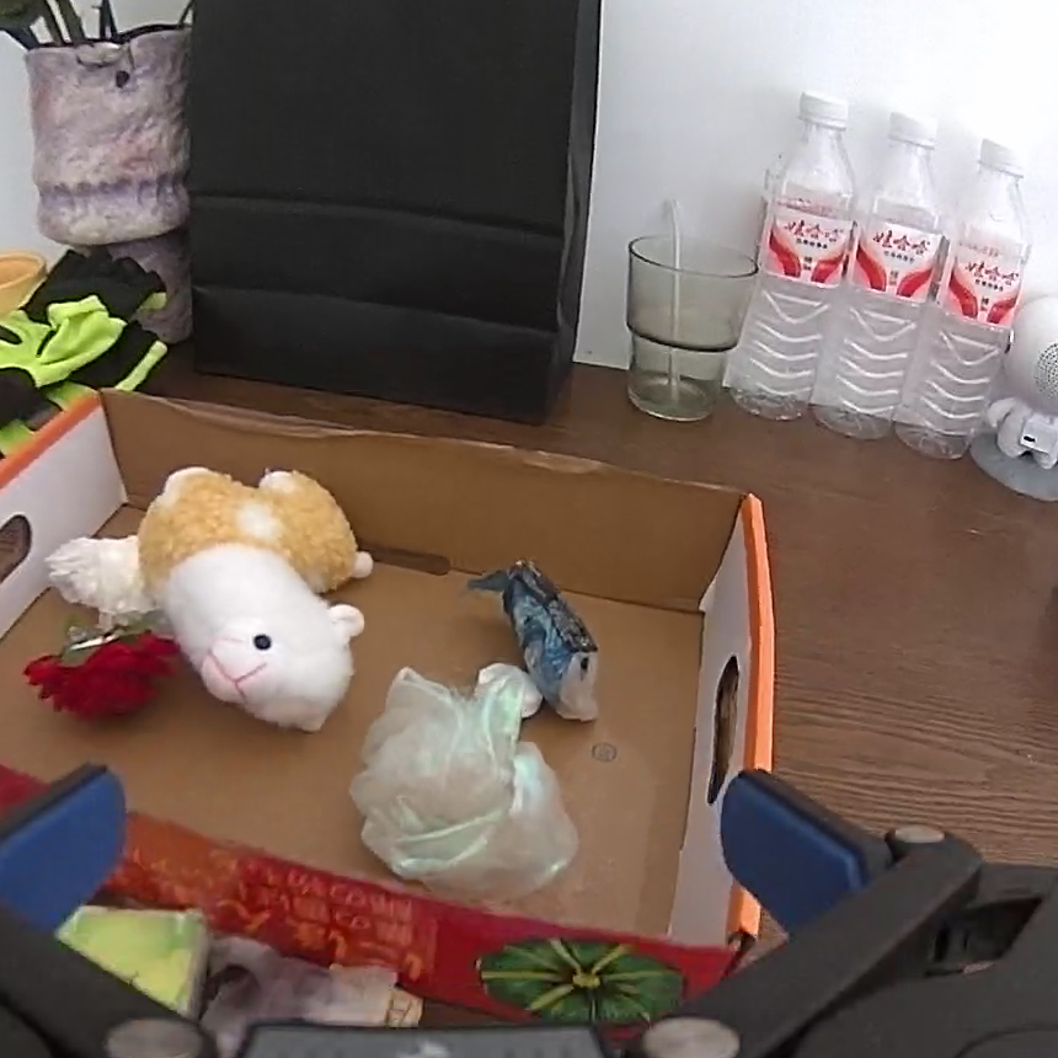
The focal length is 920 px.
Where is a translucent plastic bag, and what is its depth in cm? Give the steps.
Pixel: (460, 807)
Endpoints: (362, 810), (542, 760)
Size in pixels = sqrt((542 - 362)**2 + (810 - 760)**2) = 187 px
Real size ~ 5.9 cm
Distance = focal length * real size / size in pixels = 920 * 5.9 / 187 = 29.0 cm
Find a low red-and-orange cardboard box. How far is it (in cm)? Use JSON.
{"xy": [241, 812], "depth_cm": 32.7}
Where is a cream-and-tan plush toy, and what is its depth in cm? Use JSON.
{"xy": [235, 562], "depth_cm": 35.1}
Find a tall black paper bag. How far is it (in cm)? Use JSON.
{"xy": [393, 85], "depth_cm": 48.7}
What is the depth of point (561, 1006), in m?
0.247
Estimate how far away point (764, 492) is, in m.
0.527
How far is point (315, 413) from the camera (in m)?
0.583
